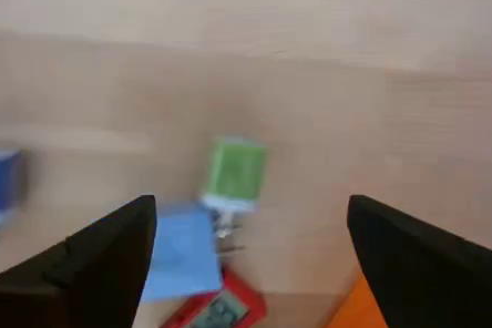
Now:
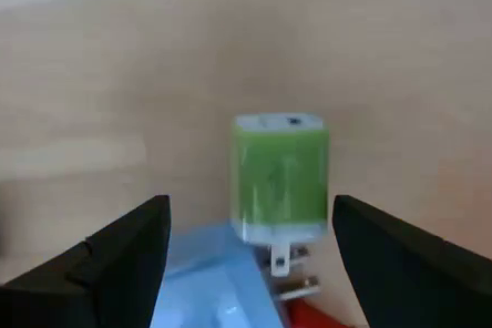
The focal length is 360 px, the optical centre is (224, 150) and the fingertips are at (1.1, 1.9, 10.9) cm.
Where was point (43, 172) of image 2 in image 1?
[78, 146]
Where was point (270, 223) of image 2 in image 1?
[225, 196]
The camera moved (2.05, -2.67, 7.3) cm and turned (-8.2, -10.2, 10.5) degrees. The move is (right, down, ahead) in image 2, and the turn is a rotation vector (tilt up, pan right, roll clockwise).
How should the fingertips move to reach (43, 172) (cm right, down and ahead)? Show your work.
In image 1: (78, 146)
Lens distortion: small
Without the rotation = (78, 146) rotated by (8.2, 10.2, -10.5) degrees = (144, 116)
Disparity in x = 144 - 43 = 101 px
Pixels from centre = 144 - 224 = -80 px
Depth = (focal length * move right - pixels from centre * move ahead) / disparity = (360 * 2.05 - (-80) * 7.3) / 101 = (738 - (-584)) / 101 = 1322 / 101 = 13.1 cm
Right of the camera = (x - centre x) * depth / focal length = (43 - 224) * 13.1 / 360 = -6.6 cm
Down from the camera = (y - centre y) * depth / focal length = (172 - 150) * 13.1 / 360 = 0.8 cm
From the fingertips = (right, down, depth) - fingertips = (-6.6, 0.8, 13.1) - (1.1, 1.9, 10.9) = (-7.7, -1.1, 2.2) cm
Is that point where the fingertips would close? no
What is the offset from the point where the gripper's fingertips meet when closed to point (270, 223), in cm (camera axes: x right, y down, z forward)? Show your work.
In image 1: (225, 196)
Lens distortion: small
Without the rotation = (225, 196) rotated by (8.2, 10.2, -10.5) degrees = (293, 138)
Disparity in y = 138 - 223 = -85 px
Pixels from centre = 138 - 150 = -12 px
Depth = (focal length * move down - pixels from centre * move ahead) / disparity = (360 * (-2.67) - (-12) * 7.3) / (-85) = (-961.2 - (-87.6)) / (-85) = -873.6 / (-85) = 10.3 cm
Right of the camera = (x - centre x) * depth / focal length = (270 - 224) * 10.3 / 360 = 1.3 cm
Down from the camera = (y - centre y) * depth / focal length = (223 - 150) * 10.3 / 360 = 2.1 cm
From the fingertips = (right, down, depth) - fingertips = (1.3, 2.1, 10.3) - (1.1, 1.9, 10.9) = (0.2, 0.2, -0.6) cm
Is that point where the fingertips would close? yes
